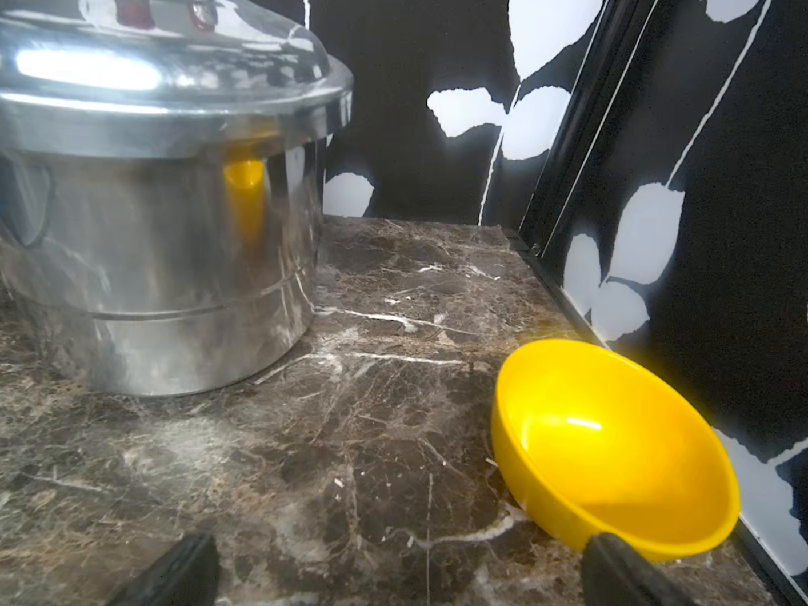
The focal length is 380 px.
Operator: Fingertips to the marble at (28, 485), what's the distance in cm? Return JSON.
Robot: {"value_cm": 19}
